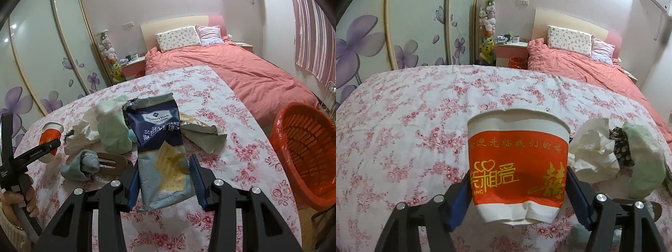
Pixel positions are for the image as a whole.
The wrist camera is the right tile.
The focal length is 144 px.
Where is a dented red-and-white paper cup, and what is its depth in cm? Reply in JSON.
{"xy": [518, 167], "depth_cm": 9.6}
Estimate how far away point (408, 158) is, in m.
0.15
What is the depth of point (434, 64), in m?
1.07
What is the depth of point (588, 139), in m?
0.15
